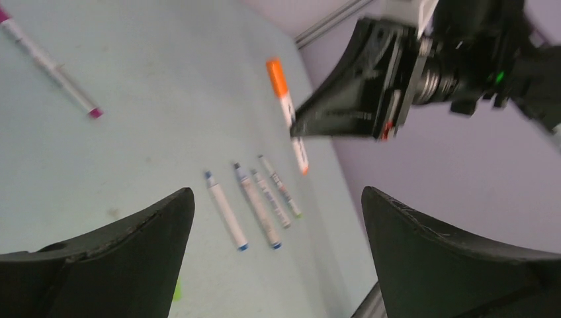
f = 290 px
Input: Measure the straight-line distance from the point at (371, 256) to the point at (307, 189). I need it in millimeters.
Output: ~298mm
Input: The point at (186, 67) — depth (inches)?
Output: ~16in
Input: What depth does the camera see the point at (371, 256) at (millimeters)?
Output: ~728mm
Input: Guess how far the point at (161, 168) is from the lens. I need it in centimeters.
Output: ~32cm
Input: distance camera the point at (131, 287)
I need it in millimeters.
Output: ~86mm
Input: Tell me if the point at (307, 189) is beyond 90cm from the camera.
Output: No
